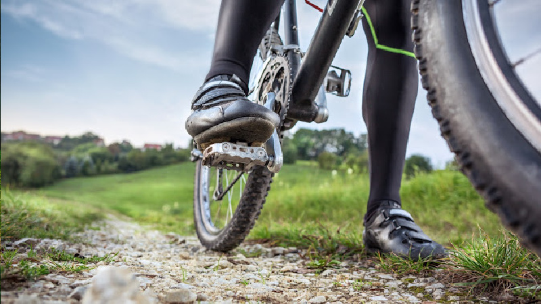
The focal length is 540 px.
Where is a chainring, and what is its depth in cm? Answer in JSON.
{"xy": [275, 84], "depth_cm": 98.1}
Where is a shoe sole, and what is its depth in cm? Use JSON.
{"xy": [237, 132], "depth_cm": 84.5}
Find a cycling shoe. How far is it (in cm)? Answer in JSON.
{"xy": [228, 115], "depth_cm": 82.6}
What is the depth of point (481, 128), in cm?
56.1
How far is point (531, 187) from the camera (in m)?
0.536
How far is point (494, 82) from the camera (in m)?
0.571
